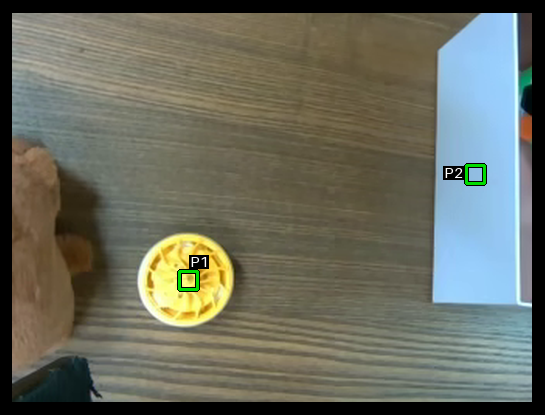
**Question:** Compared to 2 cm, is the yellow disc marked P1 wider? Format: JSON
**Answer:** {"result": true}

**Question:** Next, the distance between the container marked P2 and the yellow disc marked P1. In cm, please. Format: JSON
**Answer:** {"result_cm": 18.4}

